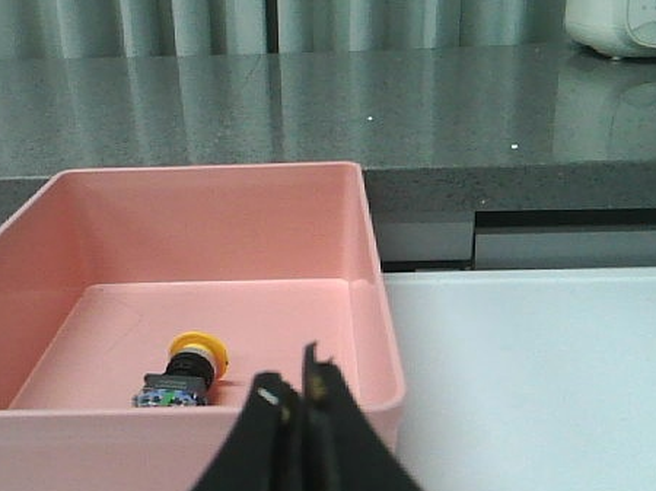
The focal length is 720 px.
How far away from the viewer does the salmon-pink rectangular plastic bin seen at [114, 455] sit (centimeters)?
28.8
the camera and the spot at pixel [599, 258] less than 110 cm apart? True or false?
True.
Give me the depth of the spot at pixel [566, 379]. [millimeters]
474
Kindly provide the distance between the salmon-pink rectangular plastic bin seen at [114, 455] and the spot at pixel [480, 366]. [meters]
0.272
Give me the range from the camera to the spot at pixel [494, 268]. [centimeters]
62.1
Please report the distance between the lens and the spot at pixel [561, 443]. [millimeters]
418
